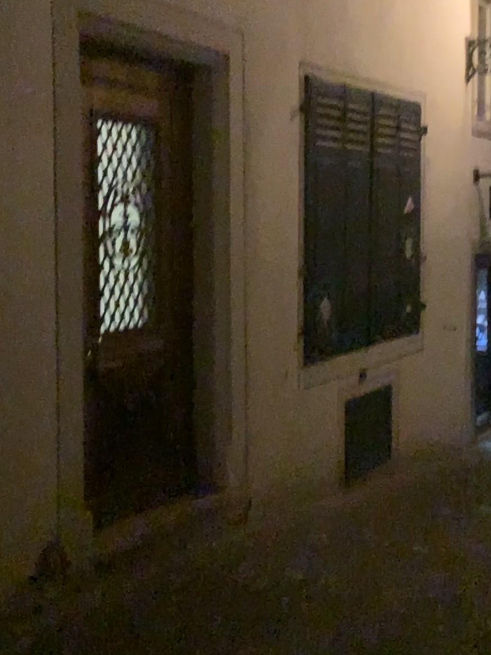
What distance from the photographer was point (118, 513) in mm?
4898

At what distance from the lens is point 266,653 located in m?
3.70

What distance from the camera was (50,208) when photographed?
161 inches

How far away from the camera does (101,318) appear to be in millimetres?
4867

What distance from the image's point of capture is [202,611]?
422 cm

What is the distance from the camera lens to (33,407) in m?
4.12

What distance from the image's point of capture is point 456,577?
457 centimetres
